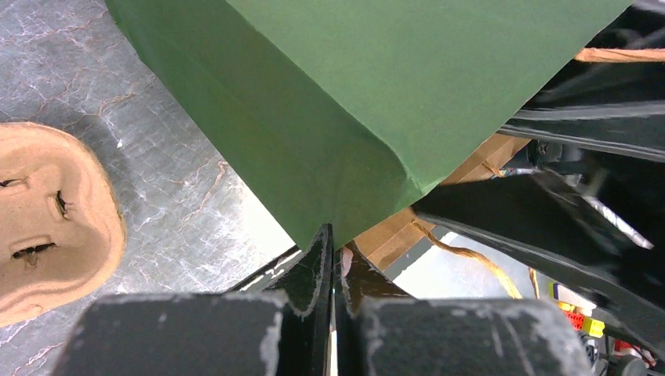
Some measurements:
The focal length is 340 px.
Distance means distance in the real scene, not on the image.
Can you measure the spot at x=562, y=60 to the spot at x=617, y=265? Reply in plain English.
Close to 7.8 centimeters.
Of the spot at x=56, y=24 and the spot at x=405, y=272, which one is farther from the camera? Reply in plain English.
Farther: the spot at x=405, y=272
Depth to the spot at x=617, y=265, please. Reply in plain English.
It's about 12.4 centimeters away.
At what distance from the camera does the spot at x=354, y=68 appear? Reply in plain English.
Estimated at 10.3 centimeters.
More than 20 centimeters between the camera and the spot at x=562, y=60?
No.
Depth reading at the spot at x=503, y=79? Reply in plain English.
Around 10.5 centimeters.
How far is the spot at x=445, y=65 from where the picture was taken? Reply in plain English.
Approximately 10.7 centimeters.
